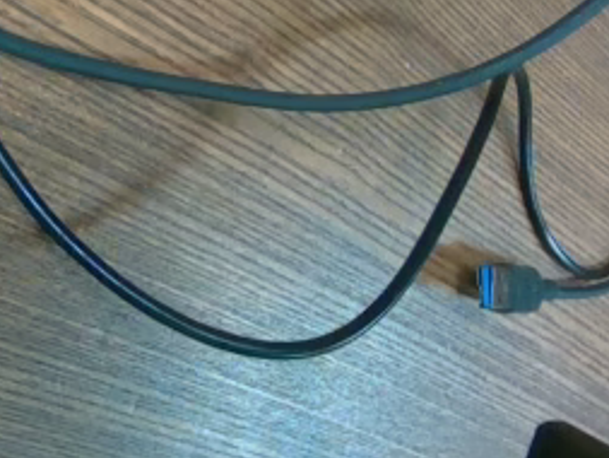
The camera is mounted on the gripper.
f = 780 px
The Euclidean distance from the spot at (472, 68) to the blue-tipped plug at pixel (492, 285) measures 6.4 centimeters.
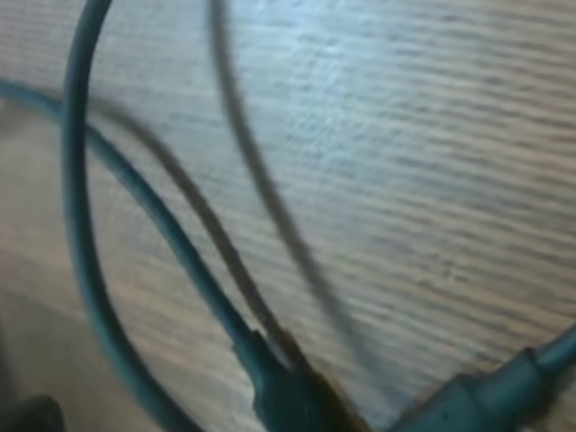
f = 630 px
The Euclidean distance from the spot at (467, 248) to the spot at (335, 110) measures 3.5 centimeters.
